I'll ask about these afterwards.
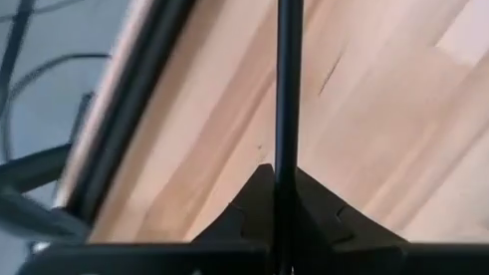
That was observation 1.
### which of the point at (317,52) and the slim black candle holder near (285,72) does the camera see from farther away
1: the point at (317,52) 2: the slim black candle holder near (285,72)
1

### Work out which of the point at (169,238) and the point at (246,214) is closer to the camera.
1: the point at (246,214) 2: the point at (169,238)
1

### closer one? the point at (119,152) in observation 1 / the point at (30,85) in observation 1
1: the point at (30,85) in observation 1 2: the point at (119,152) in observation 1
2

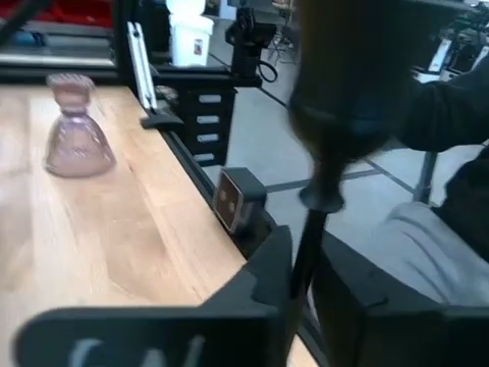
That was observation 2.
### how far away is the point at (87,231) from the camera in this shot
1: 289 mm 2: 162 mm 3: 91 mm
1

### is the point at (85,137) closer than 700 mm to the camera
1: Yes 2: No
1

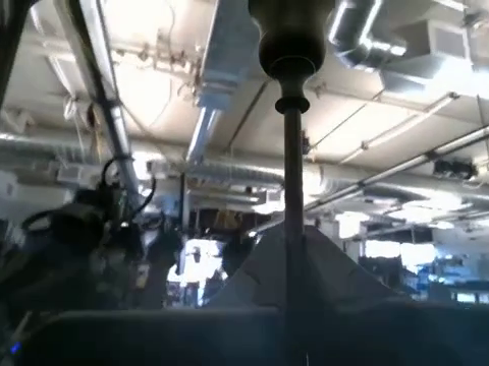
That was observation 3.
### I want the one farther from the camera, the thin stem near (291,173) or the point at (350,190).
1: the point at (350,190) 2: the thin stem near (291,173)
1

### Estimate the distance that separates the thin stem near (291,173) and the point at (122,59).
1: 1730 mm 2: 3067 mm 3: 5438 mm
2

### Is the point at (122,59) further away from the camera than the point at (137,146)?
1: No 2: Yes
1

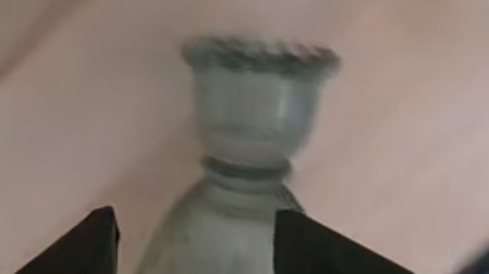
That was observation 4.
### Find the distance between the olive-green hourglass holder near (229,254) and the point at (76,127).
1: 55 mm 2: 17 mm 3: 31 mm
1

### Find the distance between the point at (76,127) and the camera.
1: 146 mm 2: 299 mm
1

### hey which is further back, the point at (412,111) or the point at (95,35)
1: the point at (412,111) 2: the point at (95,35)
1

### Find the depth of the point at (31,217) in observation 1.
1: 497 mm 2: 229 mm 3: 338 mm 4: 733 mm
2

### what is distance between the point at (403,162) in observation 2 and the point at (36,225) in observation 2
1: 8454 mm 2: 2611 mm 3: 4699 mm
2

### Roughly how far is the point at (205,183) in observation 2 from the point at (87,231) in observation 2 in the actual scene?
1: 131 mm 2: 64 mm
1

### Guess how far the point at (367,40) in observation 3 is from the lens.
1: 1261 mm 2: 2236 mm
2

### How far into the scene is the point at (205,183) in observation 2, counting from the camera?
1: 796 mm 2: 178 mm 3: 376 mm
3

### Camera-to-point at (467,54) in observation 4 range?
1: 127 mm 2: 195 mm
2

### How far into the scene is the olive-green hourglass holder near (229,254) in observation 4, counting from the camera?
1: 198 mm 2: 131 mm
2

